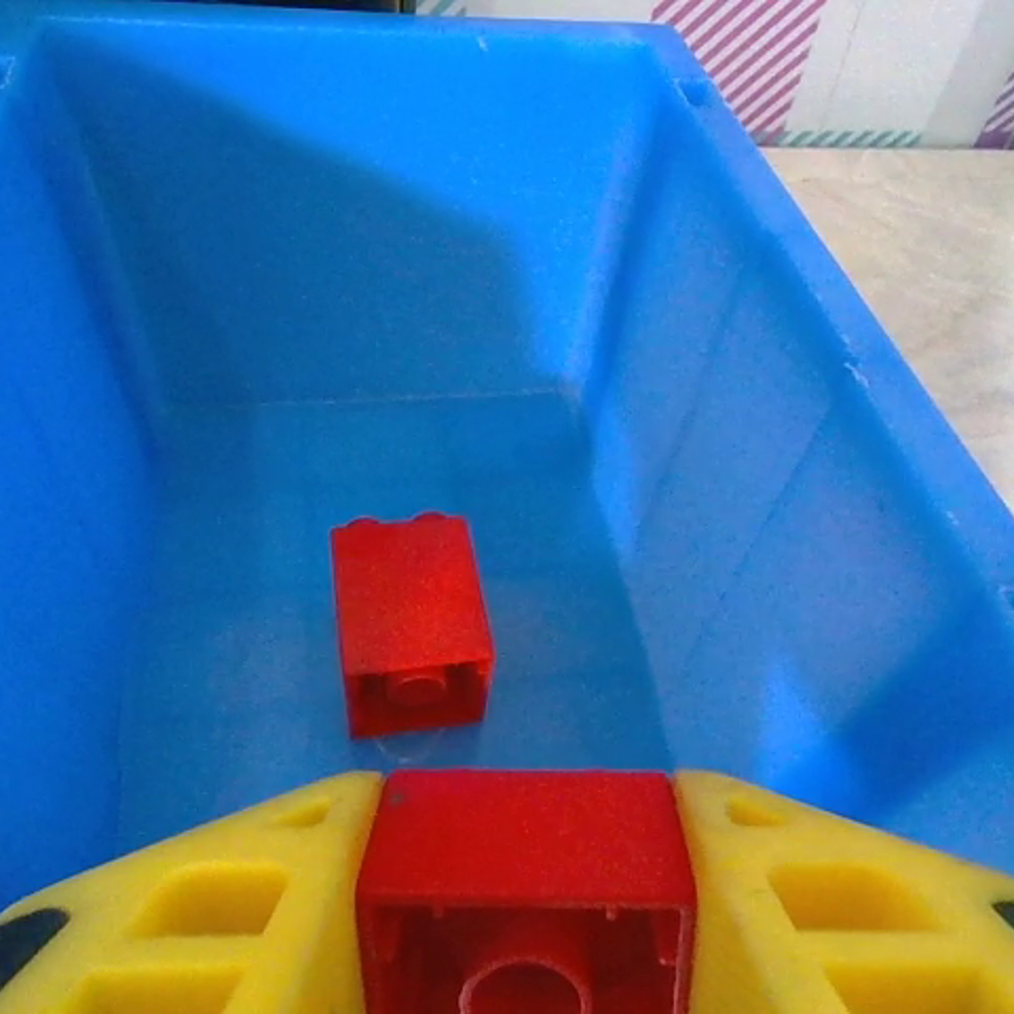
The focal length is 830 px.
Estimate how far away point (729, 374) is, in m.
0.16
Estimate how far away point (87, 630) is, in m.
0.17
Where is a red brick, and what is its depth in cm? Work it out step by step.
Location: (527, 898)
Edge pixels: (355, 891), (693, 891)
Apparent size = 693 - 355 = 338 px
True size ≈ 3.0 cm
Distance from the camera = focal length * true size / apparent size = 830 * 3.0 / 338 = 7.4 cm
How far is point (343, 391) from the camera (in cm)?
25.3
